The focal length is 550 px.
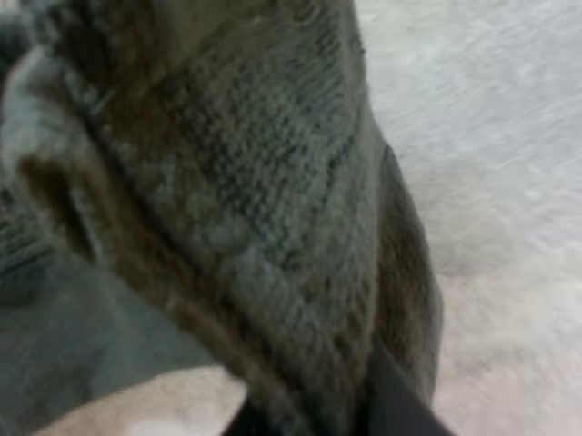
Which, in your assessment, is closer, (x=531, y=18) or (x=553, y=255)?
(x=531, y=18)

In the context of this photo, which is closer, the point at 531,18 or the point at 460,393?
the point at 531,18

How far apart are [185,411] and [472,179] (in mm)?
194

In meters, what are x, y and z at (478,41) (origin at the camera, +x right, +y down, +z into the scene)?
(0.074, -0.078, 0.233)

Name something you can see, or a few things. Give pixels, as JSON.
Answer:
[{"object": "towel", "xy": [237, 200]}]

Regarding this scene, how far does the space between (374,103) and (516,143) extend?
66 mm

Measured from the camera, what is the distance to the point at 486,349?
0.896ft

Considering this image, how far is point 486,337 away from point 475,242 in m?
0.050

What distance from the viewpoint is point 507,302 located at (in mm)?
266

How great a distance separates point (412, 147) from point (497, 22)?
0.200 feet

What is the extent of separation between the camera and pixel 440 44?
0.767 ft

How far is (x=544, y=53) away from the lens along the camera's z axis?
23.5 cm

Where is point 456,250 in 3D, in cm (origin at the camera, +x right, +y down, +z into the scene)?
(7.2, 1.1, 25.9)

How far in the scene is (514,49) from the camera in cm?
23.4

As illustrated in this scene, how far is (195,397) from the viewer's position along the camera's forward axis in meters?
0.302

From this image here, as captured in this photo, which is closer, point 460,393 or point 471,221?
point 471,221

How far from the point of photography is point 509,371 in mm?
276

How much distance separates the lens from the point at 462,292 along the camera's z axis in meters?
0.265
